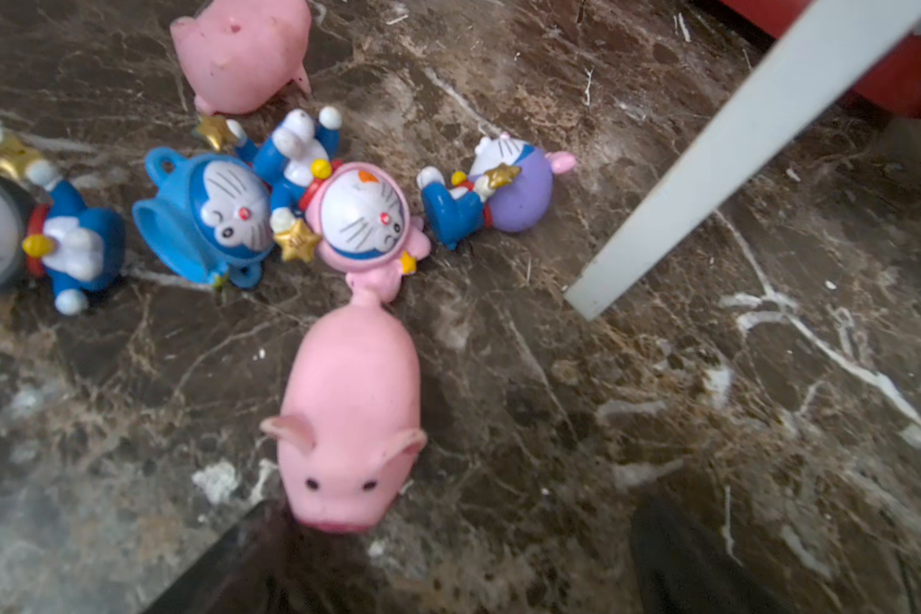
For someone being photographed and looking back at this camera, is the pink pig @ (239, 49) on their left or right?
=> right
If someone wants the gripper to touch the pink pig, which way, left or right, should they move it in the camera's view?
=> left
